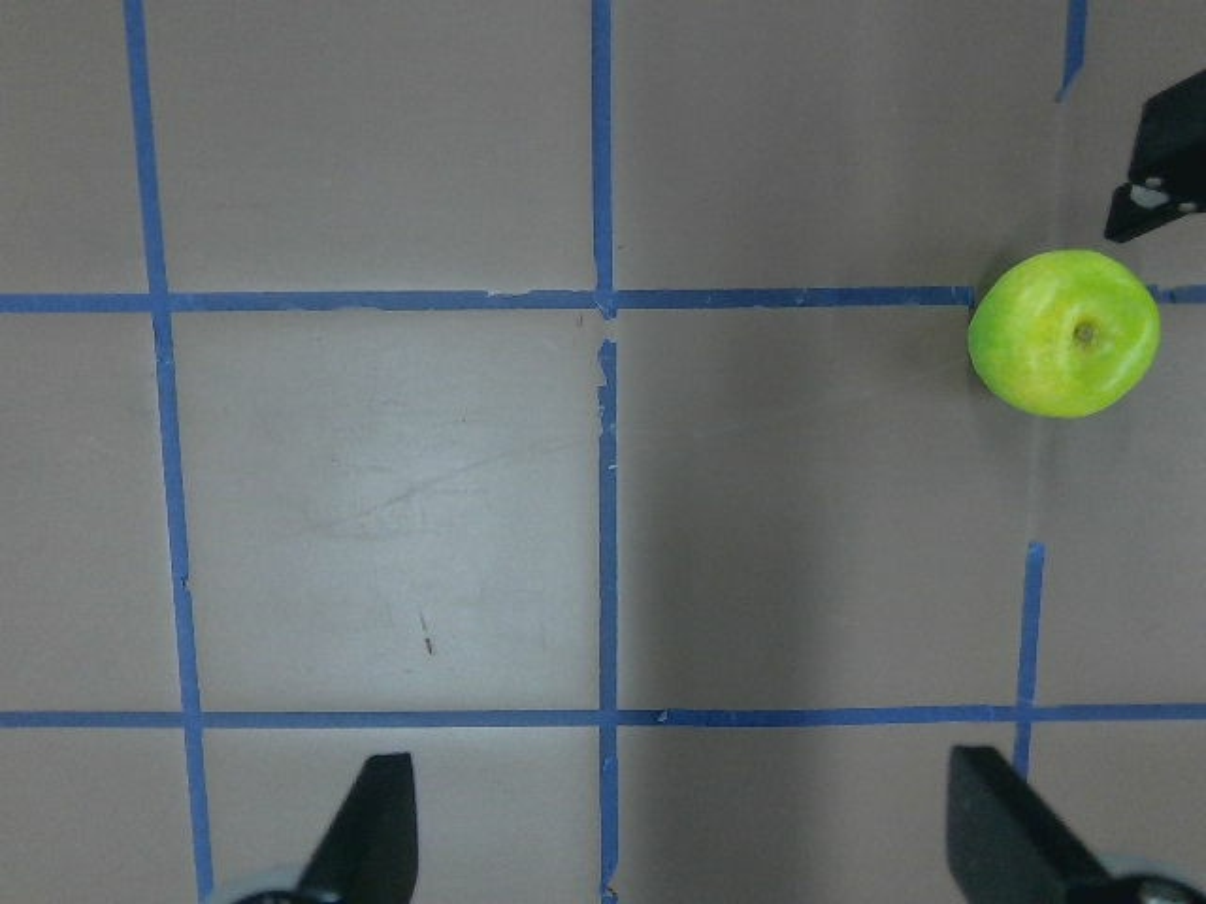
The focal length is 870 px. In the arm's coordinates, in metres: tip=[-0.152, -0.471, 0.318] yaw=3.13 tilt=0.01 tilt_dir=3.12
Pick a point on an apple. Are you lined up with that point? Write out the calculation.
Apple: pixel (1065, 330)
Going straight down, the gripper lands at: (630, 493)
Offset right in the image ≈ 0.200 m
Offset up in the image ≈ 0.083 m
Image right, in the arm's axes = (cos(yaw), sin(yaw)) = (cos(3.13), sin(3.13)) = (-1.000, 0.012)
Image up, in the arm's axes = (-sin(yaw), cos(yaw)) = (-0.012, -1.000)
Move = offset right × image right + offset up × image up = 0.200 × (-1.000, 0.012) + 0.083 × (-0.012, -1.000) = (-0.201, -0.081) m
Goal = tip + move = (-0.152, -0.471) + (-0.201, -0.081) = (-0.353, -0.552) m
Length of the move = √((-0.201)² + (-0.081)²) = 0.217 m
Lined up (within 0.02 m)? 0.217 ≥ 0.02, so no
